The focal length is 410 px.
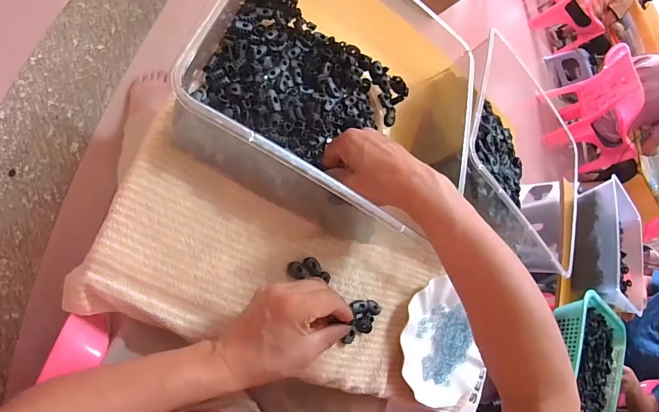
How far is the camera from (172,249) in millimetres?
378

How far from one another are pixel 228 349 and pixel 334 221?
0.215 metres

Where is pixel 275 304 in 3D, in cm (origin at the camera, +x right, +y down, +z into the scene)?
(-4.4, 8.3, 33.5)

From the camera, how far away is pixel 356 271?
498mm

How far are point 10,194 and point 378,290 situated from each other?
0.755 metres

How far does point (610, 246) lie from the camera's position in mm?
807

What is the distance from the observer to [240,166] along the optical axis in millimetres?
406

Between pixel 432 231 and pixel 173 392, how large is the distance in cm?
25.7

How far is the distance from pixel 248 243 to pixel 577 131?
226.6 centimetres

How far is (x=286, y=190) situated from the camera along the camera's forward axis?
0.440 metres

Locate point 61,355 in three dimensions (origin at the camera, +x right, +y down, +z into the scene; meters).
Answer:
(-0.243, 0.137, 0.300)

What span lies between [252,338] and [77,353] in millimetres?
171

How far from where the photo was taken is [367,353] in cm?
48.1

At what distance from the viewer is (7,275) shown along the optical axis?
633 millimetres

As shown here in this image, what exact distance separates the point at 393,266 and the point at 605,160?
2334mm

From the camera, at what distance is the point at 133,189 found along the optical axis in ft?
1.204

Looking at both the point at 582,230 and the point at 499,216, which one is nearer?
the point at 499,216

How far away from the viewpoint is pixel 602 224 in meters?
0.854

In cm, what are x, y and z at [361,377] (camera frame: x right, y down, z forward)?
(4.4, 20.8, 47.0)
